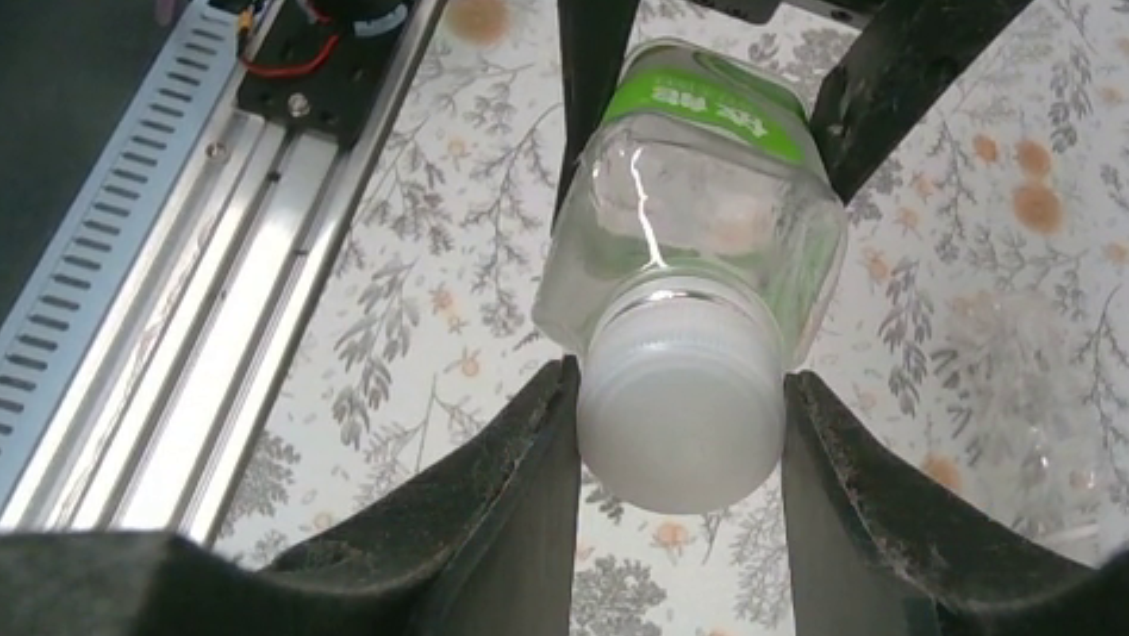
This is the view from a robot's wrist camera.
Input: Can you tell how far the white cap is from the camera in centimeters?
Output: 13.7
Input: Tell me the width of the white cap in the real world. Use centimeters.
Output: 3.0
